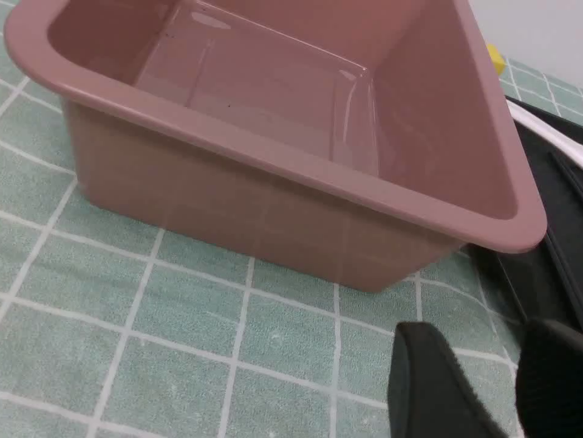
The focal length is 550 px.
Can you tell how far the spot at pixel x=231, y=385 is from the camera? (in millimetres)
225
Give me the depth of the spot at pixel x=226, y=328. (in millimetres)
242
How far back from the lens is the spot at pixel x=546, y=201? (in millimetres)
418
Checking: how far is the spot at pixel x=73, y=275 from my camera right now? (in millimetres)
229
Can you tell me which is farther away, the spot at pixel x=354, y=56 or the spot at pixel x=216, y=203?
spot at pixel x=354, y=56
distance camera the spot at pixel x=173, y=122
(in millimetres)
186
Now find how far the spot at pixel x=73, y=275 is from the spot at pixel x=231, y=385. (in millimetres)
81
